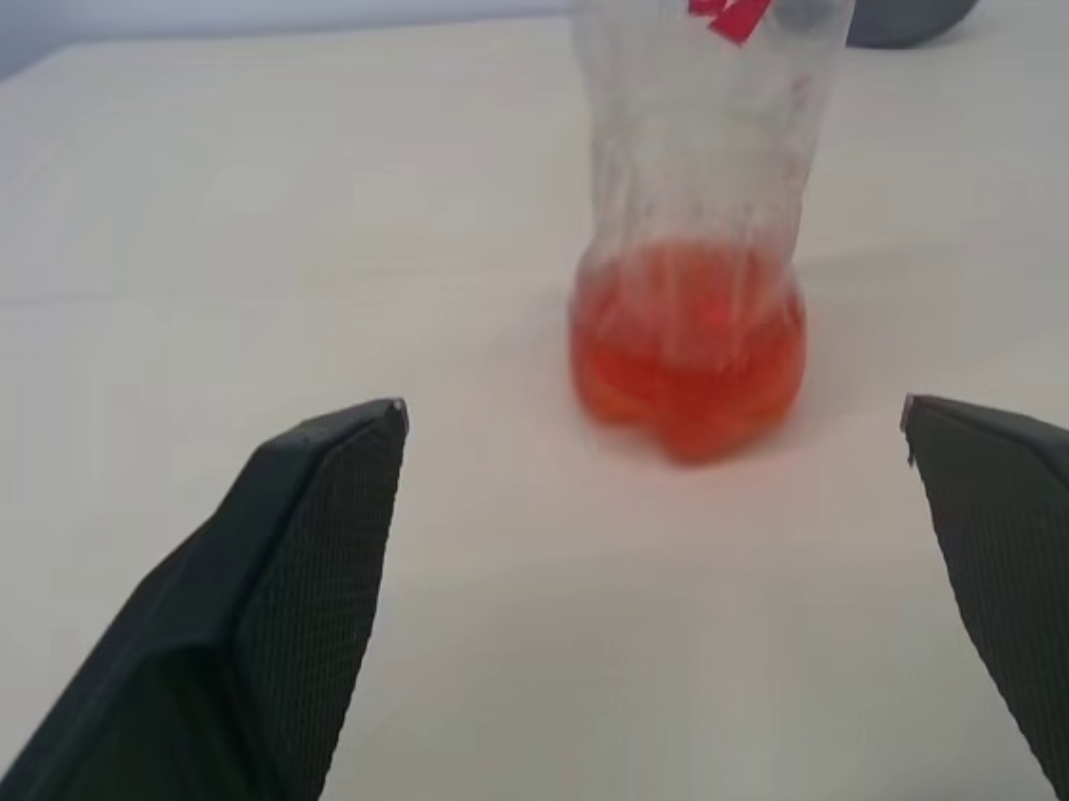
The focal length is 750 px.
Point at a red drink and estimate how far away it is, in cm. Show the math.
Pixel: (687, 354)
Endpoints: (571, 351), (805, 351)
Span in pixels = 805 - 571 = 234 px
Real span ~ 6.2 cm
Depth = focal length * real span / span in pixels = 750 * 6.2 / 234 = 19.9 cm
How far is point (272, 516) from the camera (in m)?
0.066
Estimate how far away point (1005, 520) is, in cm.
7.9
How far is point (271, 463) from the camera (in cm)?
7.3
